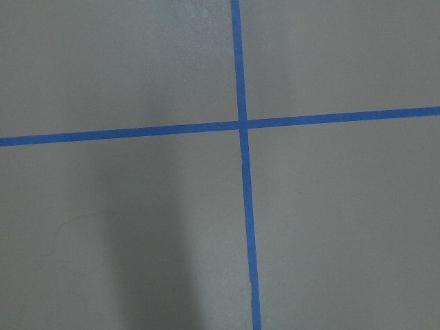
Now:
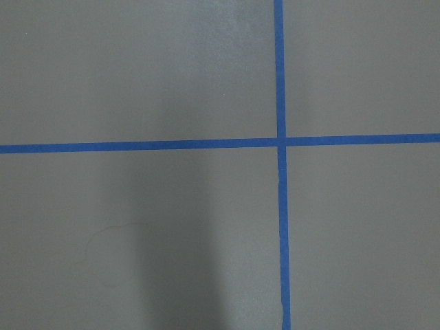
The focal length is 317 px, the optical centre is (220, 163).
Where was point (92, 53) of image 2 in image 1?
[51, 44]
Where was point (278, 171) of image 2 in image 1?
[241, 153]
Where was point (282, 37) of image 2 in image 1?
[239, 22]
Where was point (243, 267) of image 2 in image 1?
[211, 248]
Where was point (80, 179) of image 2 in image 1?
[44, 170]
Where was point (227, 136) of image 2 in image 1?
[189, 121]
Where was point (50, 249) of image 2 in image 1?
[18, 242]
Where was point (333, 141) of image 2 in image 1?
[293, 121]
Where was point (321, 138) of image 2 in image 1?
[281, 119]
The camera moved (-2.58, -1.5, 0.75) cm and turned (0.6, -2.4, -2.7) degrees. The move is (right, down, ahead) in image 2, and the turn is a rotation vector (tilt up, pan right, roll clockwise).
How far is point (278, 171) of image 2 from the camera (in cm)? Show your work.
Match in image 1: (241, 153)
Lens distortion: small
Without the rotation = (241, 153) rotated by (-0.6, 2.4, 2.7) degrees = (255, 158)
Disparity in x = 255 - 278 = -23 px
Pixels from centre = 255 - 220 = 35 px
Depth = (focal length * move right - pixels from centre * move ahead) / disparity = (317 * (-2.58) - 35 * 0.75) / (-23) = (-817.86 - 26.25) / (-23) = -844.11 / (-23) = 36.7 cm
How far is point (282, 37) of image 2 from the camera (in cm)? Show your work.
Match in image 1: (239, 22)
Lens distortion: small
Without the rotation = (239, 22) rotated by (-0.6, 2.4, 2.7) degrees = (259, 27)
Disparity in x = 259 - 282 = -23 px
Pixels from centre = 259 - 220 = 39 px
Depth = (focal length * move right - pixels from centre * move ahead) / disparity = (317 * (-2.58) - 39 * 0.75) / (-23) = (-817.86 - 29.25) / (-23) = -847.11 / (-23) = 36.8 cm
